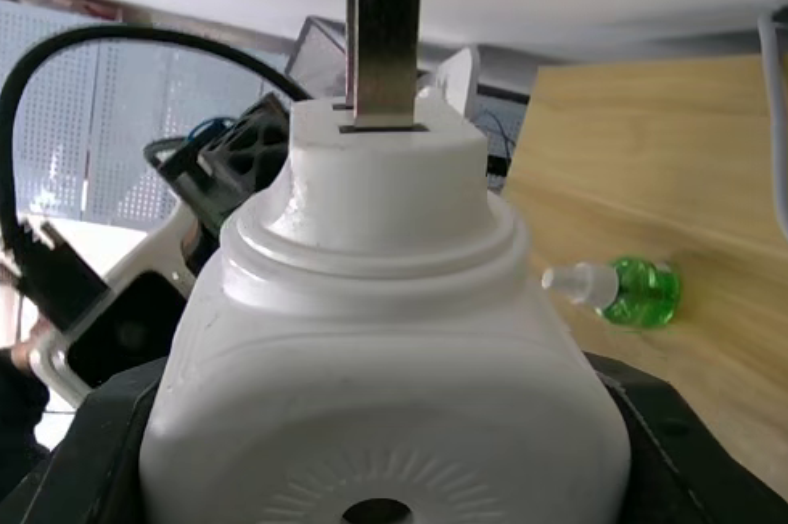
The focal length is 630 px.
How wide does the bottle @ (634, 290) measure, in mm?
41 millimetres.
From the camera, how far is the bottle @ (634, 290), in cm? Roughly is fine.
41 centimetres.
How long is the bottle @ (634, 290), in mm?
91 millimetres.
